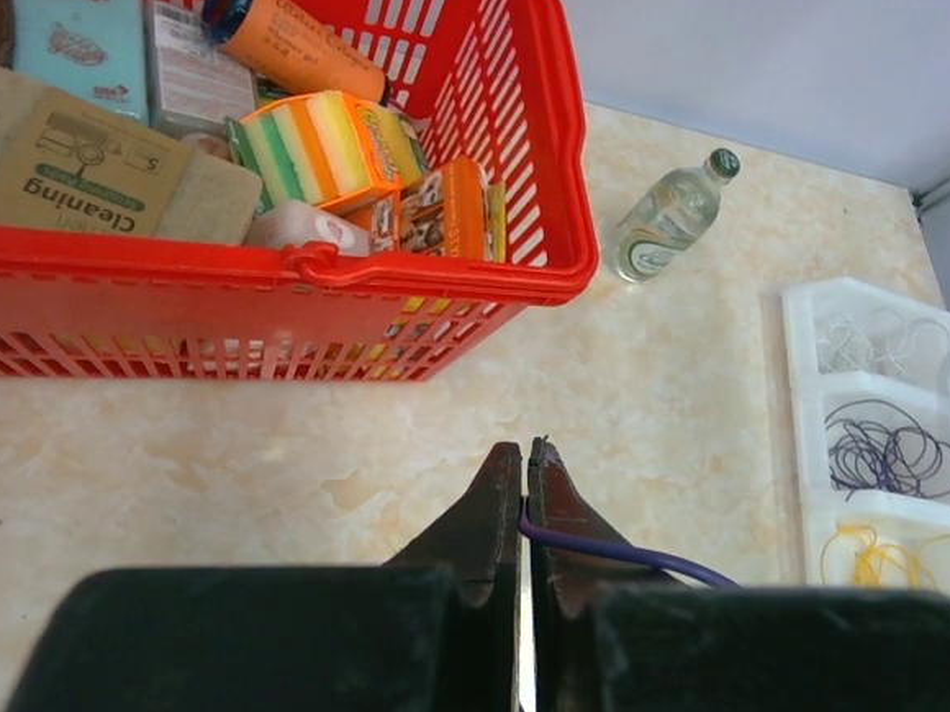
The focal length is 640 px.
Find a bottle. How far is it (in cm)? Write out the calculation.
Location: (675, 211)
Endpoints: (651, 189), (698, 236)
Span in the image = sqrt((698 - 651)^2 + (236 - 189)^2) = 66 px
Real span: about 6.1 cm
Distance from the camera = focal length * real span / span in the image = 640 * 6.1 / 66 = 59.2 cm
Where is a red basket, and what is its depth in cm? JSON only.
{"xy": [475, 54], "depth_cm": 48.0}
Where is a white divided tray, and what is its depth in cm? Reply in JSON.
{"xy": [868, 349], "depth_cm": 74.0}
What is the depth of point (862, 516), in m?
0.592
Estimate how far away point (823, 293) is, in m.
0.695
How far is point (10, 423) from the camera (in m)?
0.424
